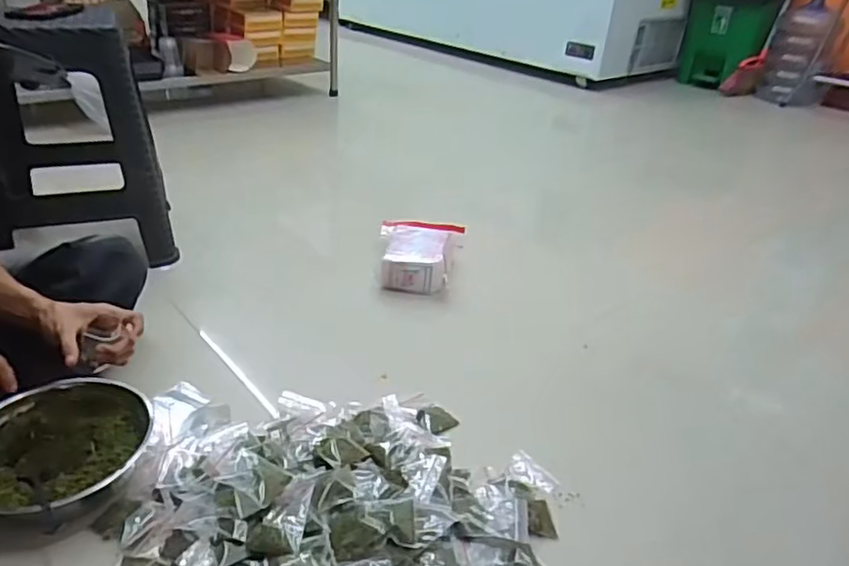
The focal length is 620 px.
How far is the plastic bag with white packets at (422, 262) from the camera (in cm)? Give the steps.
Edge pixels: (380, 231), (465, 231)
True size ≈ 18.7 cm
Apparent size = 465 - 380 = 85 px
Depth = focal length * true size / apparent size = 620 * 18.7 / 85 = 136.4 cm
